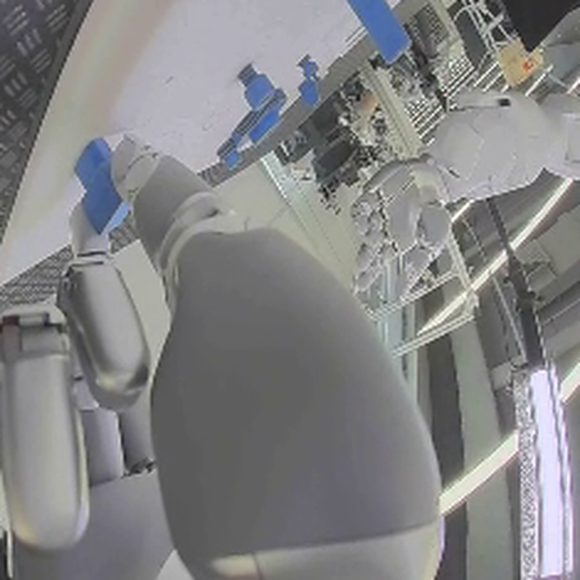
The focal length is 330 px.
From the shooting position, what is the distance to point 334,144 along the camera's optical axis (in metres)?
2.03

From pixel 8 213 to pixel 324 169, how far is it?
2.15 m

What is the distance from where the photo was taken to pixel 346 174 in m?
2.16

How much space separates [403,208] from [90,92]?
417 mm

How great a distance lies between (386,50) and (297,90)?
22.9 cm

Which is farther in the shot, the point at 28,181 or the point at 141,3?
the point at 28,181

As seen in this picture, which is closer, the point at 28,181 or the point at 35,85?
the point at 35,85

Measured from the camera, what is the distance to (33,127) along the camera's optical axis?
0.08 metres

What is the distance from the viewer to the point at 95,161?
0.10 m

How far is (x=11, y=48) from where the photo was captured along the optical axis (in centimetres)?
5.2

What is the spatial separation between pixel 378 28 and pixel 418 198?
31.2cm

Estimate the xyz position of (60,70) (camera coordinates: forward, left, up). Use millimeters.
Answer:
(73, 63, 53)

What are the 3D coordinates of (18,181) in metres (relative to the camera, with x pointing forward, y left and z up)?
(0.095, 0.101, 0.034)

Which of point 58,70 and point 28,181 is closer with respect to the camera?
point 58,70

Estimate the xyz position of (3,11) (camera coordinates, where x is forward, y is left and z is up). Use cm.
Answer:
(4.3, 5.7, 5.0)

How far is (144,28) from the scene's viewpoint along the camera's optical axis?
76 mm

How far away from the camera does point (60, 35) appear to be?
63mm

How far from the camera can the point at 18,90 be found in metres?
0.06

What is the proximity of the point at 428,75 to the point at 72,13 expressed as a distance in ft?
3.14

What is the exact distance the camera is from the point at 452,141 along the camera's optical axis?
1.290 ft
